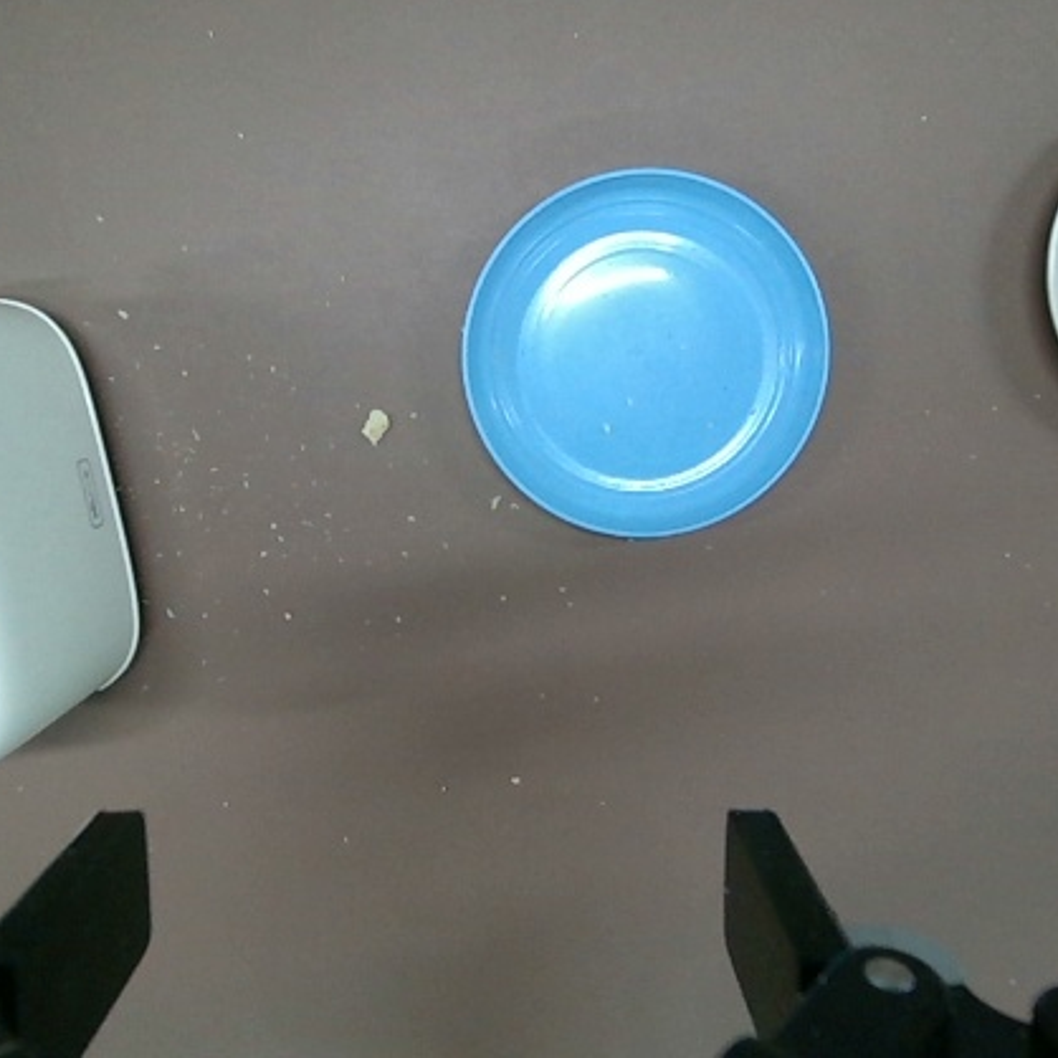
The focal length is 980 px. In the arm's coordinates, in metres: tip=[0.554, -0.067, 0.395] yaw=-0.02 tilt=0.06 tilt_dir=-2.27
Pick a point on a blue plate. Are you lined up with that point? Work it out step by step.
Blue plate: pixel (649, 335)
Going straight down, the gripper lands at: (511, 477)
Error right in the image ≈ 0.077 m
Error up in the image ≈ 0.077 m
Image right, in the arm's axes = (cos(yaw), sin(yaw)) = (cos(-0.02), sin(-0.02)) = (1.000, -0.020)
Image up, in the arm's axes = (-sin(yaw), cos(yaw)) = (0.020, 1.000)
Move = error right × image right + error up × image up = 0.077 × (1.000, -0.020) + 0.077 × (0.020, 1.000) = (0.079, 0.075) m
New position = tip + move = (0.554, -0.067) + (0.079, 0.075) = (0.633, 0.008) m
Length of the move = √(0.079² + 0.075²) = 0.109 m
Lined up (within 0.02 m)? 0.109 ≥ 0.02, so no
